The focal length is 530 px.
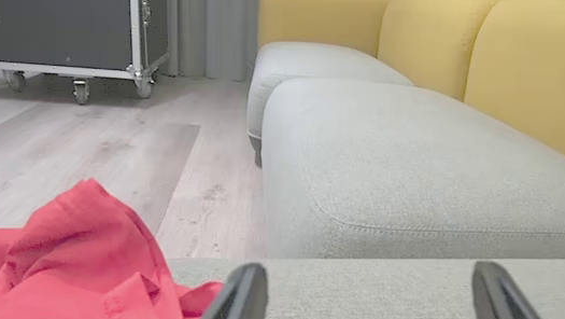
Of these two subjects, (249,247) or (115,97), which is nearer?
(249,247)

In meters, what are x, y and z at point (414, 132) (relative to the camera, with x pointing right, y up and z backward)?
(0.231, 0.048, -0.913)

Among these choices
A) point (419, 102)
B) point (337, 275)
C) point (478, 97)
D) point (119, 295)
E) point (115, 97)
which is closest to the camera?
point (119, 295)

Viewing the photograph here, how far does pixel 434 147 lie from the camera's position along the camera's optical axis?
2.729ft

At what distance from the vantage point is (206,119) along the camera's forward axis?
245.4cm

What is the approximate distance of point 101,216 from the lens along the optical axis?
27.0 centimetres

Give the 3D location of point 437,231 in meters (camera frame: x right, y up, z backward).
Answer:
(0.182, -0.083, -0.599)

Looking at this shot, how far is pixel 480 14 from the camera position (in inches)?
63.64

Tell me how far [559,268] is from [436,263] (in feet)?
0.388

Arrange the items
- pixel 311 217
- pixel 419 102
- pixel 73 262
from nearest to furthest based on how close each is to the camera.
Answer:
1. pixel 73 262
2. pixel 311 217
3. pixel 419 102

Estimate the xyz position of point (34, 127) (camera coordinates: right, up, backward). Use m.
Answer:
(-0.896, 0.105, -2.118)

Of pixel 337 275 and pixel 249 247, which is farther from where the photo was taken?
pixel 249 247

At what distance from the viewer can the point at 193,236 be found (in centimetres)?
130.0

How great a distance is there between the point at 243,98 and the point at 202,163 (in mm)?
1194

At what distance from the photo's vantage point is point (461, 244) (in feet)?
1.954

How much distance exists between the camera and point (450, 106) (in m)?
1.289

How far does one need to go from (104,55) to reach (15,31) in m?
0.350

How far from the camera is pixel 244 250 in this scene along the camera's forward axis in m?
1.239

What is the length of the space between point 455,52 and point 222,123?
1.090m

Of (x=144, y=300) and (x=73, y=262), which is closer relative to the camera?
(x=144, y=300)

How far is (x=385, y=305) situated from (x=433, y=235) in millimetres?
273

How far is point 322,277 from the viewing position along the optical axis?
1.272 feet

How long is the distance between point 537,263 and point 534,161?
440 mm
